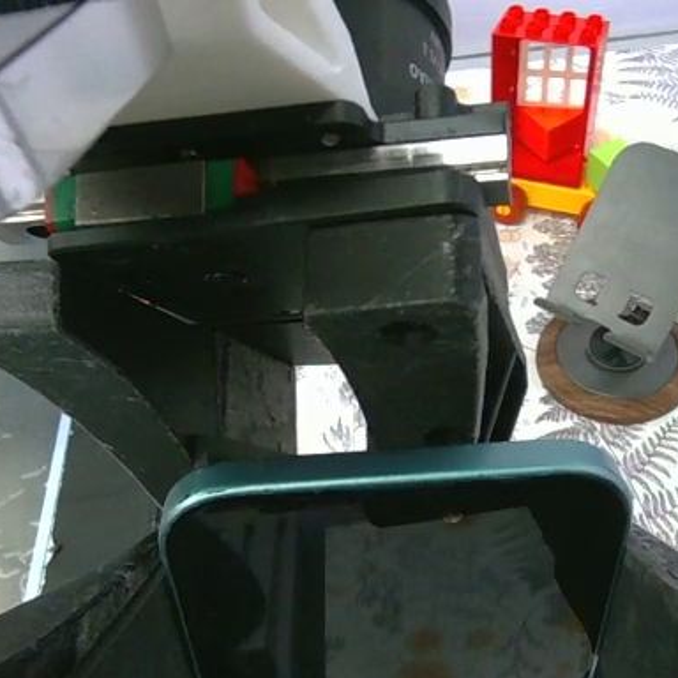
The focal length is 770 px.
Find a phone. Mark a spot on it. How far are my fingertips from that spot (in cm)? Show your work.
Where the fingertips would meet: pixel (404, 526), depth ≈ 14.9 cm
Phone: pixel (392, 578), depth ≈ 11.8 cm
Forward = object depth − fingertip depth = 11.8 − 14.9 = -3.1 cm
Right of the fingertips ≈ -0.2 cm
Down from the fingertips ≈ 0.4 cm
Distance = √(forward² + right² + down²) = √((-3.1)² + (-0.2)² + 0.4²) = 3.1 cm
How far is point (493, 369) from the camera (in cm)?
16.0
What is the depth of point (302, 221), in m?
0.098
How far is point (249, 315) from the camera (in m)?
0.134
